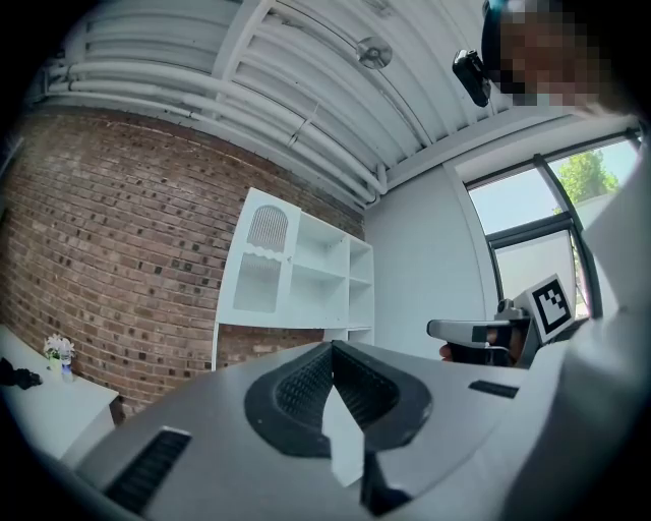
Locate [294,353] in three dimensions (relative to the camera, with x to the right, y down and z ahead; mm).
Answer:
(-21, 59, 88)

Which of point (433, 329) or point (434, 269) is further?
point (434, 269)

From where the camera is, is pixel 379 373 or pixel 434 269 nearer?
pixel 379 373

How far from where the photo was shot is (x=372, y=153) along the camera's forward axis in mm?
1395

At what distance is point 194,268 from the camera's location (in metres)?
0.696

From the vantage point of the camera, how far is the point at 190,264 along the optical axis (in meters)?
0.685

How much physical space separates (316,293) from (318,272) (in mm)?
264

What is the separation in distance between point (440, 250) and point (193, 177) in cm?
191.5

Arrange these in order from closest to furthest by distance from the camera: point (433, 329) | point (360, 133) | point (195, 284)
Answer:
point (433, 329), point (195, 284), point (360, 133)

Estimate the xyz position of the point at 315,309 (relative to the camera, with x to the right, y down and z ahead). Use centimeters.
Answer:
(-8.4, 34.6, 105.6)

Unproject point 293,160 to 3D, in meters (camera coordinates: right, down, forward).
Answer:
(-0.288, -0.850, 1.142)

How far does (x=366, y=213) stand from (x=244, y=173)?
1.389 metres

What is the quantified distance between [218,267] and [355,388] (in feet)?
3.156

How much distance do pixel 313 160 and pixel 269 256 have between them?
0.944 metres

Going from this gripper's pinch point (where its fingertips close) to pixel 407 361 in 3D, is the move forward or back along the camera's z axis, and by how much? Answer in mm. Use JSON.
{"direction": "back", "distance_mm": 41}

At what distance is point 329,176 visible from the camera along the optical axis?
4.432ft

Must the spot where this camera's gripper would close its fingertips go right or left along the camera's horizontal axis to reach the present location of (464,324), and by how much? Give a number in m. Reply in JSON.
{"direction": "right", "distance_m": 0.154}

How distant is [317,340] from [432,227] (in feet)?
4.440

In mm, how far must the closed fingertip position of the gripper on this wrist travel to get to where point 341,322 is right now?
882

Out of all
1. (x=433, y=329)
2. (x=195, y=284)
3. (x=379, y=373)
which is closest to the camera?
(x=379, y=373)

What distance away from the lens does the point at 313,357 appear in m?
0.082

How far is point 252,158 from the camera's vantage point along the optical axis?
3.491 ft

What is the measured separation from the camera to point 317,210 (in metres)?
1.392

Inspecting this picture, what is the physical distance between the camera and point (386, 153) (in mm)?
1378

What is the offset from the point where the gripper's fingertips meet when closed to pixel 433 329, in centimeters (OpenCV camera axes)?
(12.9, 3.5, 5.6)

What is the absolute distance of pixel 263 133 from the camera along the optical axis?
89.3cm

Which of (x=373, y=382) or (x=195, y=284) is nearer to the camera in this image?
(x=373, y=382)
